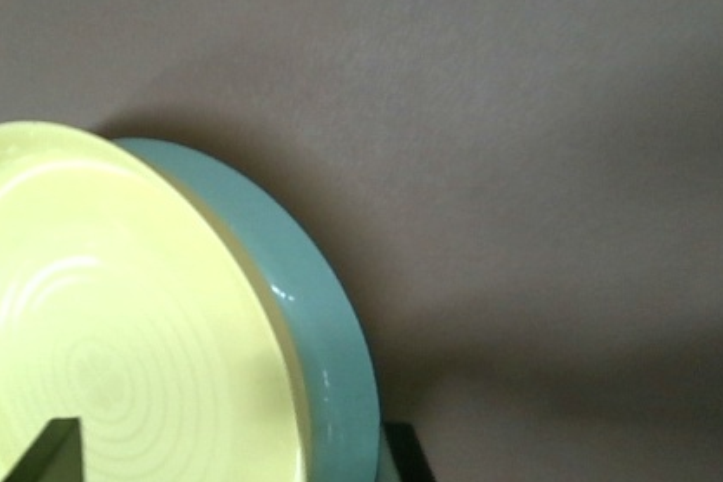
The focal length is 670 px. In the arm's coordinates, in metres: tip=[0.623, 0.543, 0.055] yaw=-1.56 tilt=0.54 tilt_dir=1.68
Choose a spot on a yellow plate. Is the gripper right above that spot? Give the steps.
Yellow plate: pixel (61, 286)
Going straight down, the gripper lands at: (295, 402)
Offset right in the picture ~ -0.104 m
Offset up in the picture ~ 0.016 m
Picture right, in the arm's axes = (cos(yaw), sin(yaw)) = (cos(-1.56), sin(-1.56)) = (0.011, -1.000)
Picture up, in the arm's axes = (-sin(yaw), cos(yaw)) = (1.000, 0.011)
Move = offset right * picture right + offset up * picture up = -0.104 * (0.011, -1.000) + 0.016 * (1.000, 0.011) = (0.015, 0.104) m
Target = tip + move = (0.623, 0.543) + (0.015, 0.104) = (0.638, 0.647) m
Distance to move = sqrt(0.015**2 + 0.104**2) = 0.105 m
Lined up (within 0.02 m)? 0.105 >= 0.02, so no
